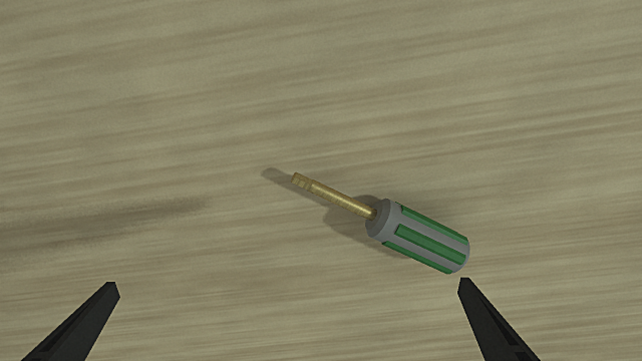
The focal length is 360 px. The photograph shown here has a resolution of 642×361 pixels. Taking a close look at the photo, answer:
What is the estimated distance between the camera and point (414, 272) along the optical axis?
0.763 feet

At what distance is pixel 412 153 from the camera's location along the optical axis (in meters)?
0.191

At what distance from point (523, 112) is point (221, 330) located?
0.792 feet

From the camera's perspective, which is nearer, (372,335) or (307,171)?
(307,171)

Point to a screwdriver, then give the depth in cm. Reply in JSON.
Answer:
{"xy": [400, 229], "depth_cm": 18.6}

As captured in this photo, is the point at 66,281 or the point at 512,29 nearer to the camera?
the point at 512,29

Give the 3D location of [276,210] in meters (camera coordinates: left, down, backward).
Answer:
(0.026, 0.017, -0.211)

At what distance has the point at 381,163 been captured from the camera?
0.195 meters

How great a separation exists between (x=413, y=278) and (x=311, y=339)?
9.3cm

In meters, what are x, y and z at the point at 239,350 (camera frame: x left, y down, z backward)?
(0.063, 0.130, -0.275)

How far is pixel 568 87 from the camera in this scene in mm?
173

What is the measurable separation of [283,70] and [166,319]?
7.86 inches

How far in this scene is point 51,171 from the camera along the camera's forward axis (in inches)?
7.90

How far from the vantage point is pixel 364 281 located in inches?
9.35

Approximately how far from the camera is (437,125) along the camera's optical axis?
0.183m

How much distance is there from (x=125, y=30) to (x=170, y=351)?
232mm

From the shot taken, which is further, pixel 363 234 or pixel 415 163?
pixel 363 234

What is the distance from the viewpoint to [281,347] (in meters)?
0.273
